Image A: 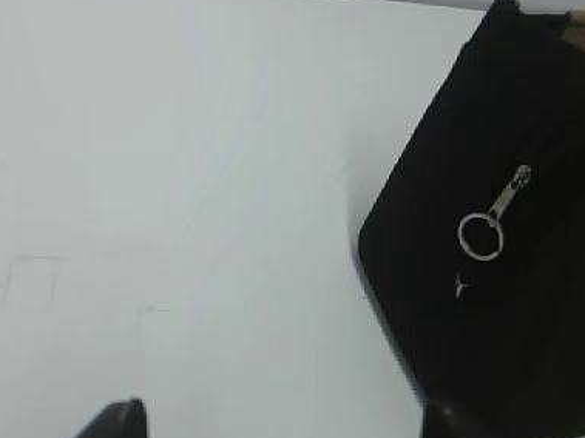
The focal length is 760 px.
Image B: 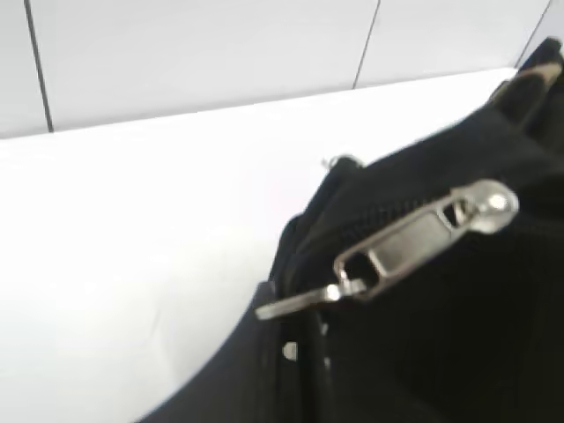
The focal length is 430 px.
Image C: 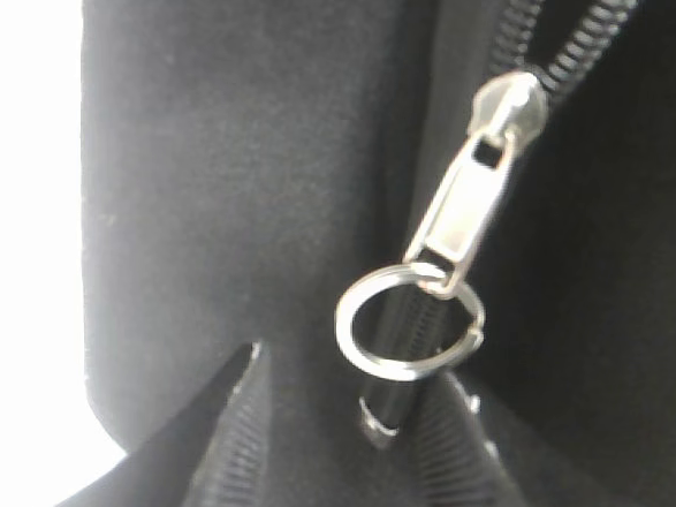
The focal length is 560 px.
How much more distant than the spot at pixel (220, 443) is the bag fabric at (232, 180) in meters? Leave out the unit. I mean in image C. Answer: 0.035
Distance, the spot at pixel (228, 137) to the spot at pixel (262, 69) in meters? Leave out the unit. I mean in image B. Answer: 0.102
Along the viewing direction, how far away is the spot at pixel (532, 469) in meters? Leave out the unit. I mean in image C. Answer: 0.075
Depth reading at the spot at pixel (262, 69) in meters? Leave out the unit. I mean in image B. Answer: 0.504
